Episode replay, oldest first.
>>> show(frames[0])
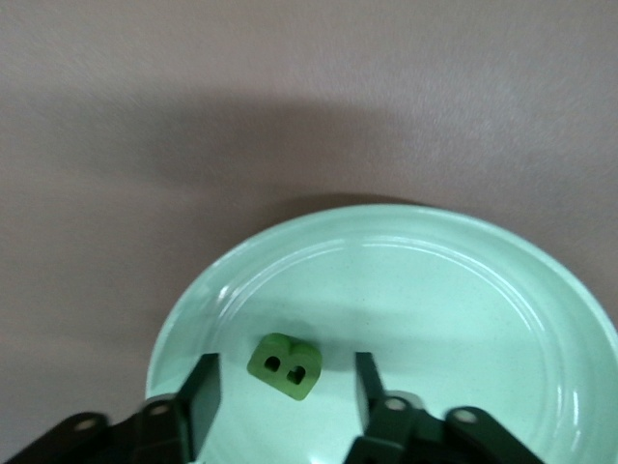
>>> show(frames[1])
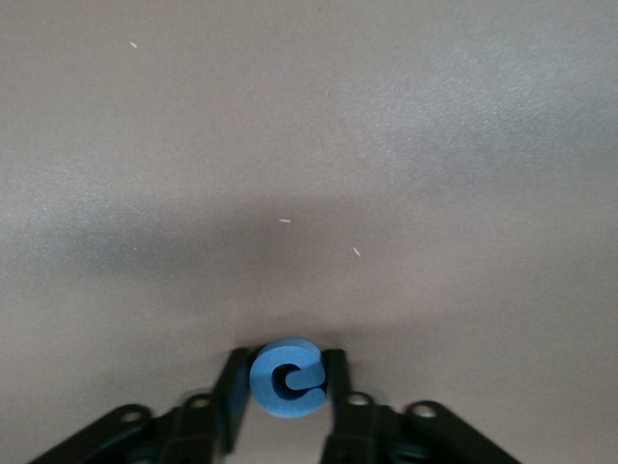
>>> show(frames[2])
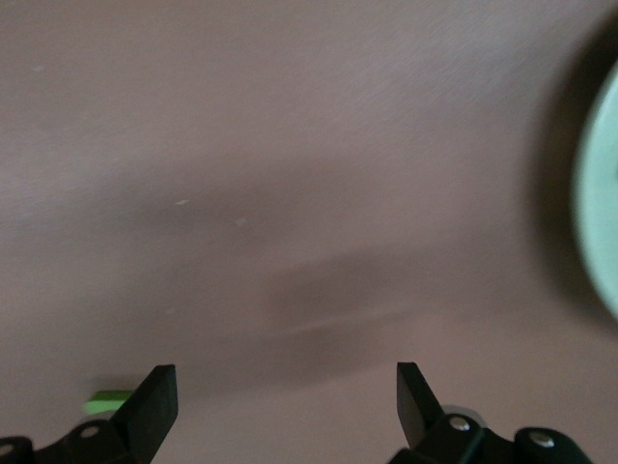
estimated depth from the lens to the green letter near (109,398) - 211 mm
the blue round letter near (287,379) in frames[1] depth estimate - 151 mm
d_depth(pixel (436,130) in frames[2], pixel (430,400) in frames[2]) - 63 mm
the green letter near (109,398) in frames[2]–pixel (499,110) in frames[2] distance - 258 mm
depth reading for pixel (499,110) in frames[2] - 177 mm
